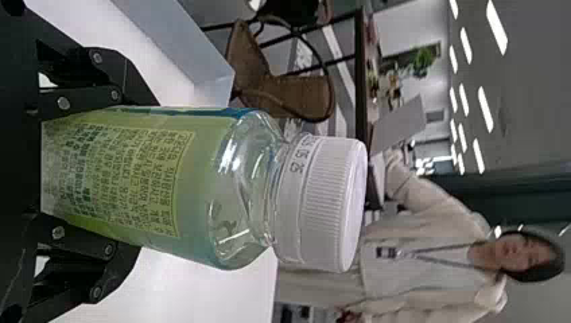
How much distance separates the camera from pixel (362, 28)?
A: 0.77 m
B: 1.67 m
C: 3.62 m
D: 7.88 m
B
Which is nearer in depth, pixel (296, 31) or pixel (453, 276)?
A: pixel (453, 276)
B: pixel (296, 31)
A
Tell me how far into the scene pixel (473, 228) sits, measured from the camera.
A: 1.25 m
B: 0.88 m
A
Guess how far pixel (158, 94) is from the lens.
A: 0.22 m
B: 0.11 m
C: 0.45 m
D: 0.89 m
C
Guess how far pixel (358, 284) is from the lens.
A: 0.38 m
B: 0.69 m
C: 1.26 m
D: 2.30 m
C
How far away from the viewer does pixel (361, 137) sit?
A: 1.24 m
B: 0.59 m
A
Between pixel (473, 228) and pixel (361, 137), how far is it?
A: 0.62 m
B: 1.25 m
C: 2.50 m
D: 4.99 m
A
